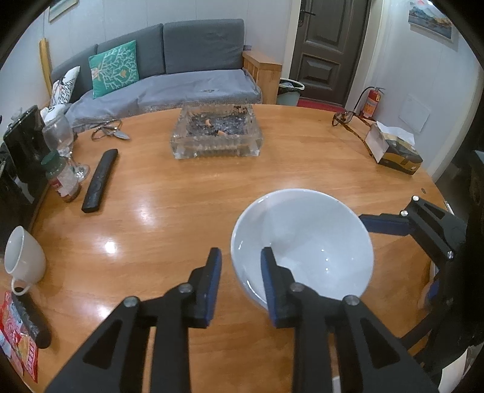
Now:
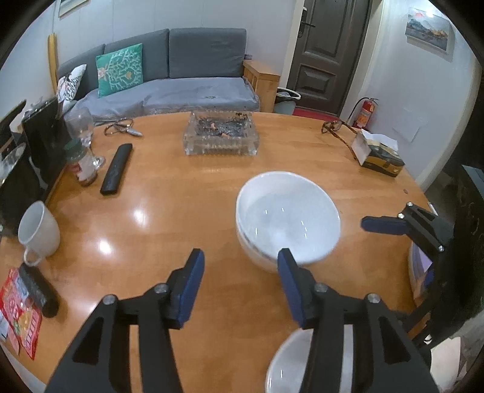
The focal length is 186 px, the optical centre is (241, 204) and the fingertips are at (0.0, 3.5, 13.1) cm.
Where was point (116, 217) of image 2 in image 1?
[99, 237]
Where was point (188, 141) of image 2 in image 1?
[177, 144]
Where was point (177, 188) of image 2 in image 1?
[165, 201]
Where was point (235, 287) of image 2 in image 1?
[235, 328]
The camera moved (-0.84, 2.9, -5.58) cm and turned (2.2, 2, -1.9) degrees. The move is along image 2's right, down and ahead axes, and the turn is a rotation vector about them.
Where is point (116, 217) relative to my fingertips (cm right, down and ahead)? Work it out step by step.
In image 1: (99, 237)
Lens distortion: too large to triangulate
Depth by eye ≈ 24.3 cm
Right of the camera ≈ -19.7 cm
Down from the camera ≈ 2.0 cm
From the fingertips = (right, down, depth) - fingertips = (-19.7, 2.0, 24.3) - (0.0, 3.5, 13.1) = (-19.7, -1.5, 11.2) cm
Between the fingers? no
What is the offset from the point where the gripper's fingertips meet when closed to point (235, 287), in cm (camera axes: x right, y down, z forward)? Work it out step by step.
In image 1: (235, 328)
Lens distortion: too large to triangulate
Depth by eye ≈ 20.6 cm
Right of the camera ≈ -0.7 cm
Down from the camera ≈ 10.0 cm
From the fingertips = (right, down, depth) - fingertips = (-0.7, 10.0, 20.6) - (0.0, 3.5, 13.1) = (-0.7, 6.5, 7.5) cm
Between the fingers? no
